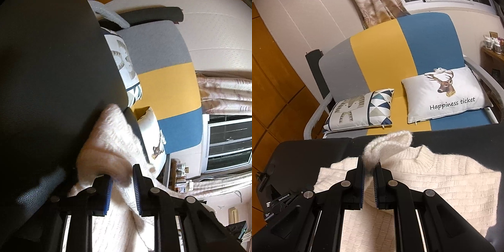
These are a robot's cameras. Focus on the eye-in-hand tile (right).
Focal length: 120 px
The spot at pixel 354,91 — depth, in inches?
36.9 inches or so.
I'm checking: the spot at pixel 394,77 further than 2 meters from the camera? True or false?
False.
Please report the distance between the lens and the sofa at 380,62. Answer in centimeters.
The sofa at 380,62 sits about 75.0 centimeters away.
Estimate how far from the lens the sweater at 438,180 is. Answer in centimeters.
It's about 23.2 centimeters away.
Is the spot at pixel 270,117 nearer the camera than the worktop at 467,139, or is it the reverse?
The worktop at 467,139 is closer.
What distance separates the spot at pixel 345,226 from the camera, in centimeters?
The camera is 22.0 centimeters from the spot at pixel 345,226.
